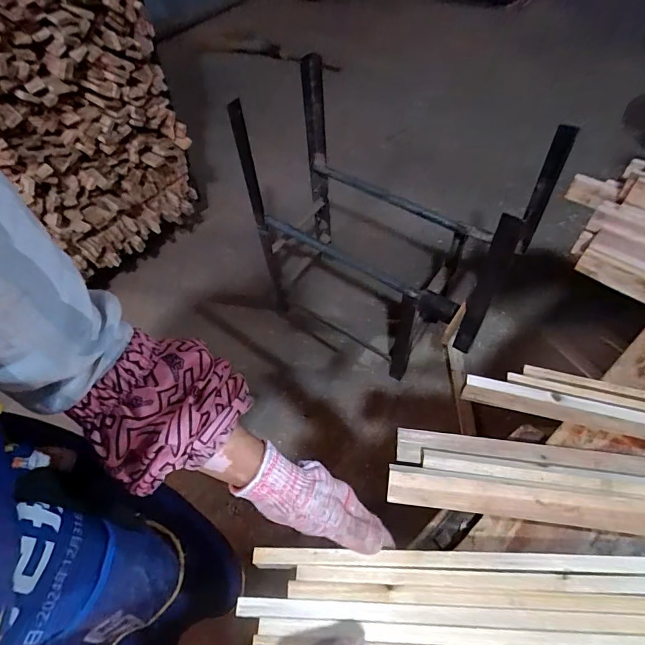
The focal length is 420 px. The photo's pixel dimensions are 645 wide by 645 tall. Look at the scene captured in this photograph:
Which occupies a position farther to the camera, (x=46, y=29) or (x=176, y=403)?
(x=46, y=29)

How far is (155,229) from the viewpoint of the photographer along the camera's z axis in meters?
1.40

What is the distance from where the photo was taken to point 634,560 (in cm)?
40.2

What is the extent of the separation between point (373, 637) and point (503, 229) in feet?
2.08

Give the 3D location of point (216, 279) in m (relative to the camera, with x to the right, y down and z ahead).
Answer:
(-0.394, -0.158, 1.559)

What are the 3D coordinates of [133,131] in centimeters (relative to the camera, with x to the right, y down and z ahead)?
(-53.3, -53.7, 118.5)

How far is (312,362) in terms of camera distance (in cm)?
137.7

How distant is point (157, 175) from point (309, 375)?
78.9 centimetres

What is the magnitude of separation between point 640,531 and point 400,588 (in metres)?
0.27

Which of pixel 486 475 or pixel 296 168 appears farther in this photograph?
pixel 296 168

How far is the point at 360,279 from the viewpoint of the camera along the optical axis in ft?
4.90

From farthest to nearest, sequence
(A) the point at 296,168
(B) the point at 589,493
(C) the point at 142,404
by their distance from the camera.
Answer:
(A) the point at 296,168 → (B) the point at 589,493 → (C) the point at 142,404

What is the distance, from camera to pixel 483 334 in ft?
4.63

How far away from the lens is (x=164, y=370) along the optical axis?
1.118 feet

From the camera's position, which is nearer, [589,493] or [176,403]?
[176,403]

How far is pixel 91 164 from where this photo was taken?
1.18m

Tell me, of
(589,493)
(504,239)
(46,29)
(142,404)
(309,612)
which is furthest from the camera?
(46,29)

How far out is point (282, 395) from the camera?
129.4 cm

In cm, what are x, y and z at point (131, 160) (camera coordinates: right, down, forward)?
(-56.4, -47.9, 124.7)

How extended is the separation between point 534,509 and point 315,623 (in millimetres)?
255

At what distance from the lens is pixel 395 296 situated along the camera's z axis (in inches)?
57.78

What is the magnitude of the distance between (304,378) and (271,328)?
216mm

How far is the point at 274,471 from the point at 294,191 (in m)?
1.50
